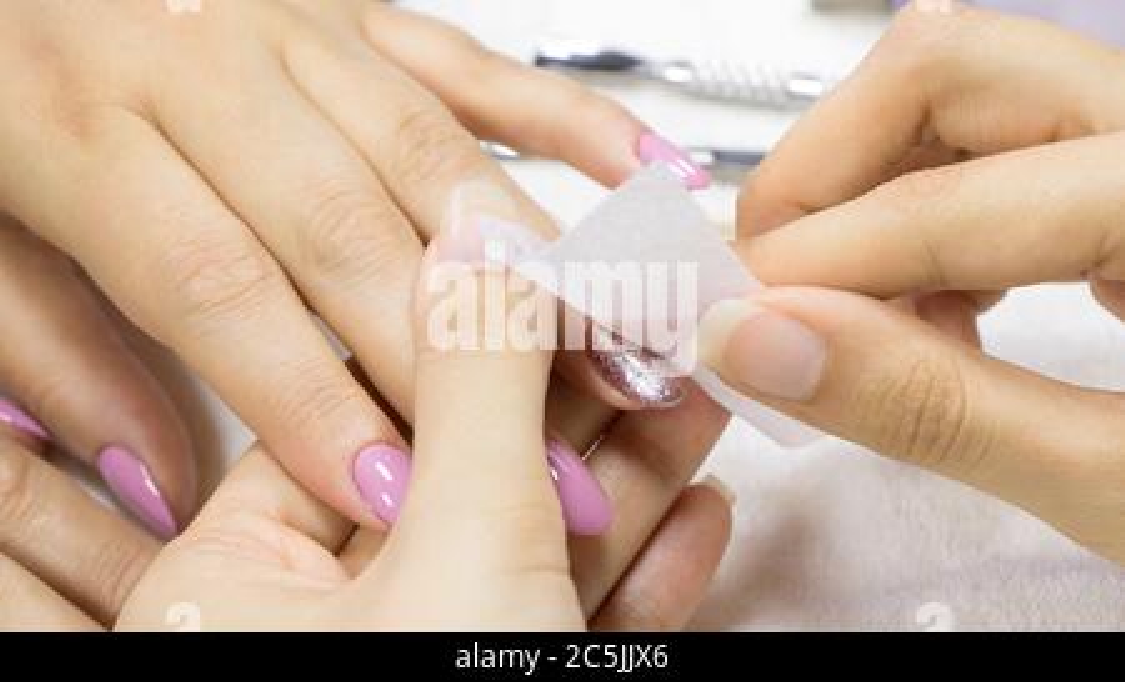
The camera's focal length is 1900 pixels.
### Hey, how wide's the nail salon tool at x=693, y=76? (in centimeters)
0.7

